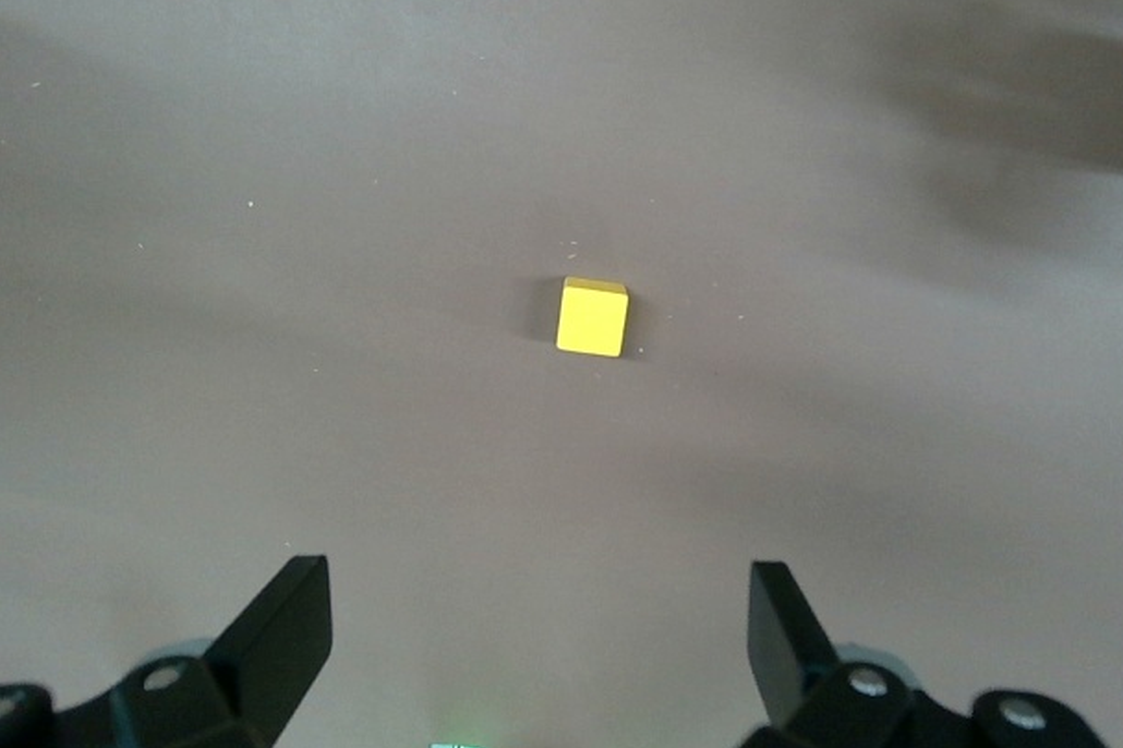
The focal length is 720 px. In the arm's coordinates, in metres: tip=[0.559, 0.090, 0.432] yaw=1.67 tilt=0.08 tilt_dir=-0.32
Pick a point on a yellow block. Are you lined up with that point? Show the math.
Yellow block: pixel (591, 325)
Where the gripper would land: (590, 302)
Error right in the picture: about 0.000 m
Error up in the picture: about -0.018 m
Picture right, in the arm's axes = (cos(yaw), sin(yaw)) = (cos(1.67), sin(1.67)) = (-0.099, 0.995)
Picture up, in the arm's axes = (-sin(yaw), cos(yaw)) = (-0.995, -0.099)
Move = error right * picture right + error up * picture up = 0.000 * (-0.099, 0.995) + (-0.018) * (-0.995, -0.099) = (0.018, 0.002) m
New position = tip + move = (0.559, 0.090) + (0.018, 0.002) = (0.577, 0.092) m
Distance to move = sqrt(0.018^2 + 0.002^2) = 0.018 m
Lined up (within 0.02 m)? 0.018 < 0.02, so yes
